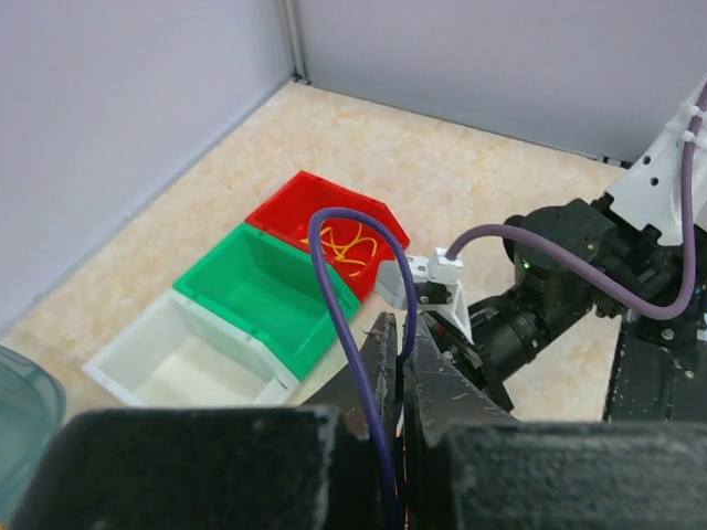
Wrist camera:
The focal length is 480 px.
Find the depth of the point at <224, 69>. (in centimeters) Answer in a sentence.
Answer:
The camera sees the point at <224, 69> at a depth of 86.1 centimetres.
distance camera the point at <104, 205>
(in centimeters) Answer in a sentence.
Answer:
The z-distance from the camera to the point at <104, 205> is 74.3 centimetres.
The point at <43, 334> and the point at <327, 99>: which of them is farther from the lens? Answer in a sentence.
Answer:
Between the point at <43, 334> and the point at <327, 99>, the one lying at greater depth is the point at <327, 99>.
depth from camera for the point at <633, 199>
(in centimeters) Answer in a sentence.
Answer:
The z-distance from the camera to the point at <633, 199> is 35.0 centimetres.
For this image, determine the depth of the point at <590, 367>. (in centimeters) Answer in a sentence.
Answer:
The distance between the camera and the point at <590, 367> comes out to 54.1 centimetres.
